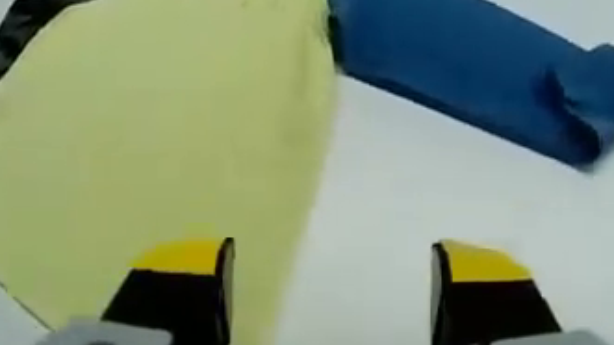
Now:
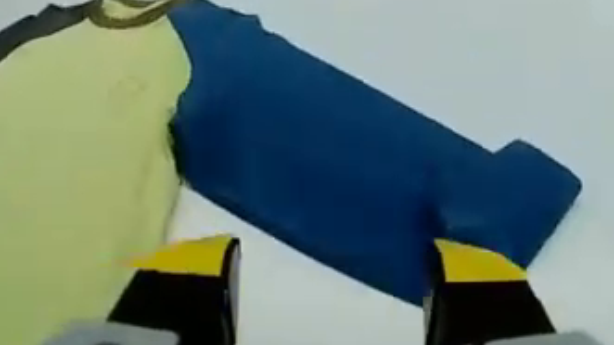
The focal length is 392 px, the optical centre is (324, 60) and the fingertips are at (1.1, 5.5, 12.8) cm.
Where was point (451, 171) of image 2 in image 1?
[560, 64]
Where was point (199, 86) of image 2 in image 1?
out of view
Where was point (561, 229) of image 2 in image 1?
out of view
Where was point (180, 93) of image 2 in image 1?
out of view
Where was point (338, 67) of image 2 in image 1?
out of view
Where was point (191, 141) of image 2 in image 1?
[347, 34]
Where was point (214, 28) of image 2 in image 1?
out of view
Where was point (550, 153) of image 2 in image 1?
out of view
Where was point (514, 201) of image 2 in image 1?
[610, 87]
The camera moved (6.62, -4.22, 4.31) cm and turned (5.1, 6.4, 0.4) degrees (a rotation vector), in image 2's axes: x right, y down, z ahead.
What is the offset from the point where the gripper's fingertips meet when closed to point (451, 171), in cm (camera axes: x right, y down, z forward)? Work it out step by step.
In image 1: (560, 64)
Lens distortion: too large to triangulate
Depth ~ 21.1 cm
Right of the camera ~ 7.3 cm
Down from the camera ~ 6.4 cm
From the fingertips = (right, down, depth) - fingertips = (7.3, 6.4, 21.1) - (1.1, 5.5, 12.8) = (6.2, 0.9, 8.3) cm
Between the fingers? no
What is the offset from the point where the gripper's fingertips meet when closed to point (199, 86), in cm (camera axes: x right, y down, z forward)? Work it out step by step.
In image 1: out of view, so can't triangulate
Depth ~ 27.7 cm
Right of the camera ~ -9.2 cm
Down from the camera ~ 1.9 cm
From the fingertips = (right, down, depth) - fingertips = (-9.2, 1.9, 27.7) - (1.1, 5.5, 12.8) = (-10.3, -3.6, 14.9) cm
Between the fingers? no
